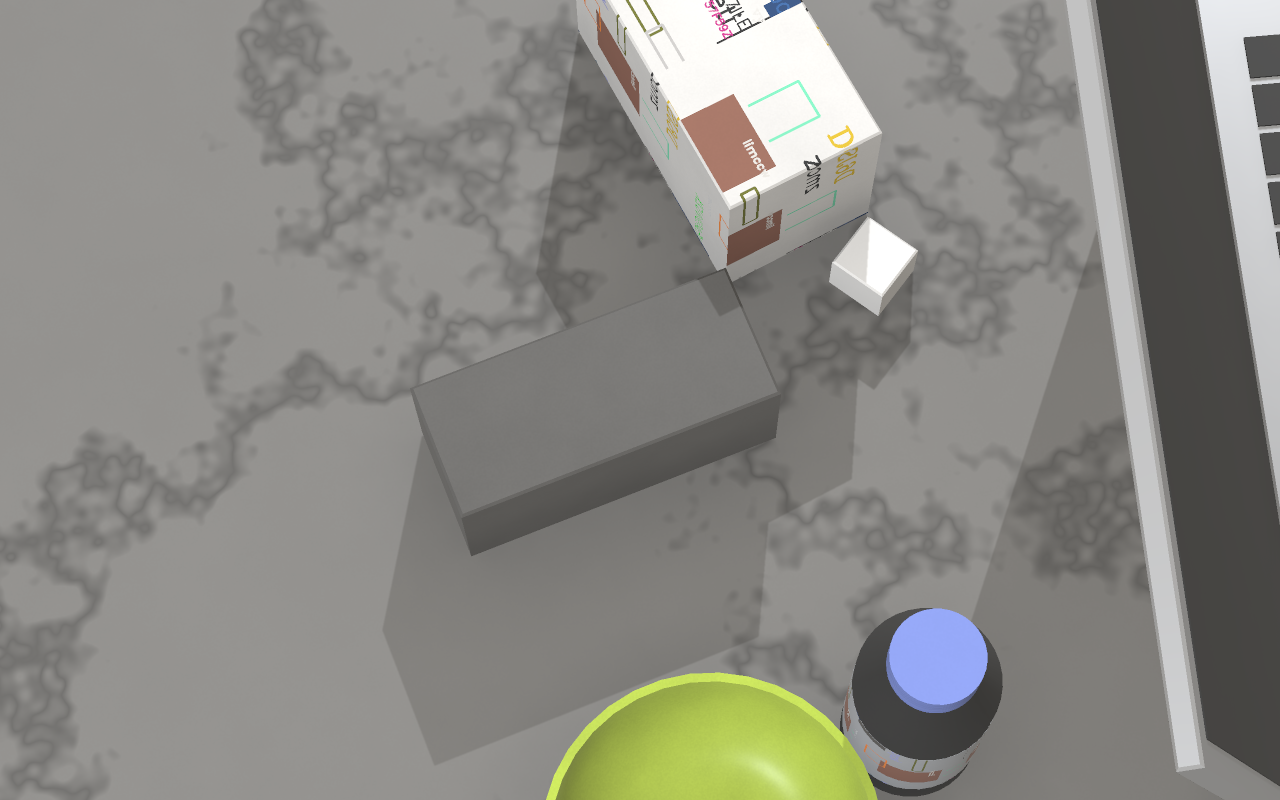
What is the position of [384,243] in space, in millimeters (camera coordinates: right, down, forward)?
(-92, -57, 1046)

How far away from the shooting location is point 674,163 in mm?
1019

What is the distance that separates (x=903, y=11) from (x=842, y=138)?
0.116m

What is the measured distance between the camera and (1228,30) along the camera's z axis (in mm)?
1055

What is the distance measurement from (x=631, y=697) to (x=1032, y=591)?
150 millimetres

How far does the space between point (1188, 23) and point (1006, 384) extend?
0.469 ft

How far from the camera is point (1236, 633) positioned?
0.872 meters

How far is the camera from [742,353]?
0.976 meters

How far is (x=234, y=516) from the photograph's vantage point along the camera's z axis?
1.015 m

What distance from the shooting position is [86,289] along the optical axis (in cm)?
104.1

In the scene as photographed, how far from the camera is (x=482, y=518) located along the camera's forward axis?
97.1 cm

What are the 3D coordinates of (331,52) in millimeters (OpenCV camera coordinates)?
(-114, -128, 1069)

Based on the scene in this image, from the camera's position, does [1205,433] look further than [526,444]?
No

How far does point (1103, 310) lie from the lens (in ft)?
3.397

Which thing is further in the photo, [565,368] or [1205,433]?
[565,368]

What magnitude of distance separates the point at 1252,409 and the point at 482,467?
263mm

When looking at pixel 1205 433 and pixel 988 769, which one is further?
pixel 988 769
